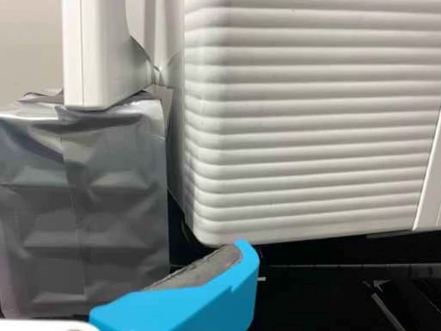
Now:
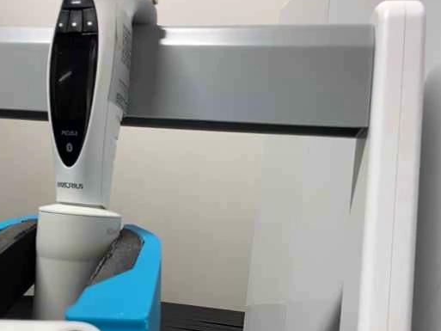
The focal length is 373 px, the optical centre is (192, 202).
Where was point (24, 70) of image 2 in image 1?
out of view
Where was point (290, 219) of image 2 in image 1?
out of view
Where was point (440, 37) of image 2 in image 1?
out of view
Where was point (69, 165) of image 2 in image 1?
out of view
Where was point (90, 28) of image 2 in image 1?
out of view
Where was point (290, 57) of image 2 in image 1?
out of view
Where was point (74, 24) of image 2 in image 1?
out of view
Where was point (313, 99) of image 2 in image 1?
out of view
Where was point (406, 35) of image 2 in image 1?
out of view
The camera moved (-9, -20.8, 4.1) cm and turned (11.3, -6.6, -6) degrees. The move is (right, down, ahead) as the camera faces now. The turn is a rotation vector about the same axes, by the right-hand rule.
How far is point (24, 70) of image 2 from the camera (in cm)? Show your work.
Same point in image 1: out of view, so can't triangulate
Depth by eye ≈ 20.7 cm
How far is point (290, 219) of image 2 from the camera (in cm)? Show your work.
Same point in image 1: out of view, so can't triangulate
Depth by eye ≈ 37.7 cm
